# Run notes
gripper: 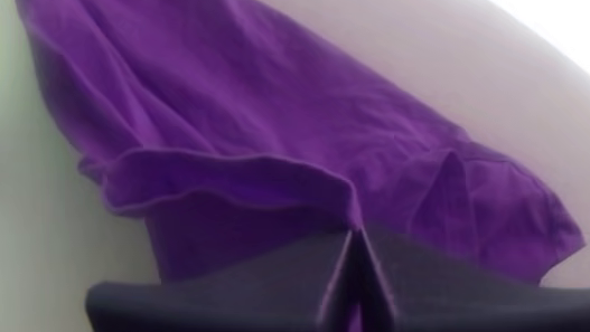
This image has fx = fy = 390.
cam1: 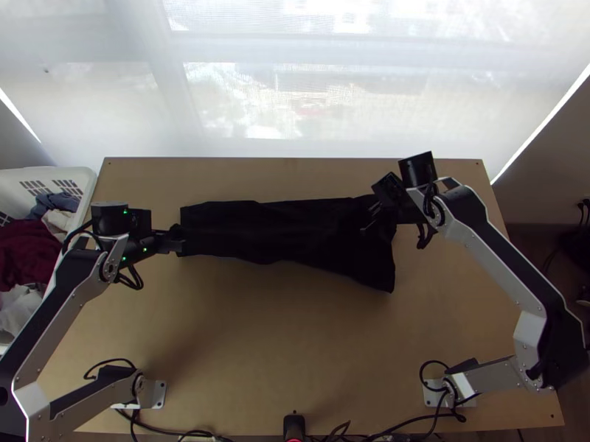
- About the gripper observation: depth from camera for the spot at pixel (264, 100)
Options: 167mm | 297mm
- 297mm
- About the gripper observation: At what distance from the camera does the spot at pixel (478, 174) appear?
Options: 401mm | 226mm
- 226mm
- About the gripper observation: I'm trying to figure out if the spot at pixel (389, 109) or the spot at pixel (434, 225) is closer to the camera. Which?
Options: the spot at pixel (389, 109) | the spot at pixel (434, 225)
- the spot at pixel (434, 225)
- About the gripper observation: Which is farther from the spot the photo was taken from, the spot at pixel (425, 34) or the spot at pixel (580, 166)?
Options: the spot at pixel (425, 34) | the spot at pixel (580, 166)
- the spot at pixel (425, 34)
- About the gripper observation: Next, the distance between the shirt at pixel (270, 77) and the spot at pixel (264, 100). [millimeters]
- 22mm.
